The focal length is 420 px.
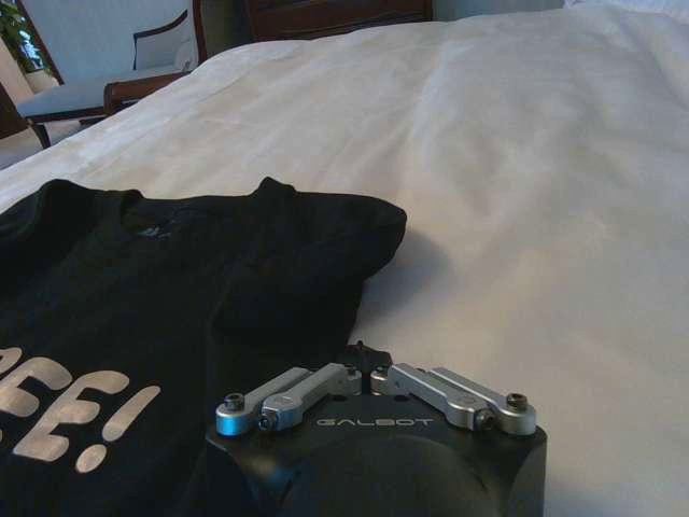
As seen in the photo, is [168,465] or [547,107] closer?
[168,465]

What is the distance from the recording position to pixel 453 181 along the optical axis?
348 mm

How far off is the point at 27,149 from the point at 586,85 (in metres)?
4.239

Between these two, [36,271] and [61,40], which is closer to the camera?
[36,271]

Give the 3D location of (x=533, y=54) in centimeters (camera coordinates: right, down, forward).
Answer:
(27.6, -29.6, 59.7)

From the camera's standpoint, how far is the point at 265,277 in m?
0.248

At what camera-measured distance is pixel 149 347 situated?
0.250m

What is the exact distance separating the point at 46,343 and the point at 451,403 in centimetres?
25.8

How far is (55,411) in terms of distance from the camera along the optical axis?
8.73 inches

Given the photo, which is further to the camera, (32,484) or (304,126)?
(304,126)

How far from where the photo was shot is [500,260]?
26.3 centimetres

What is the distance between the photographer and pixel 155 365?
0.782 ft

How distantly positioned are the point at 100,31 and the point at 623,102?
411.3 centimetres

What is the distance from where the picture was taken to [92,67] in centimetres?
361.6

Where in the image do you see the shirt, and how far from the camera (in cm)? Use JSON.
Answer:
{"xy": [163, 292], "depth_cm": 29.1}

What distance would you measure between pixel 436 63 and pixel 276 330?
24.21 inches

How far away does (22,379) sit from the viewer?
0.789ft

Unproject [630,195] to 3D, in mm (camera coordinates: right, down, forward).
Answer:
(202, -46, 292)
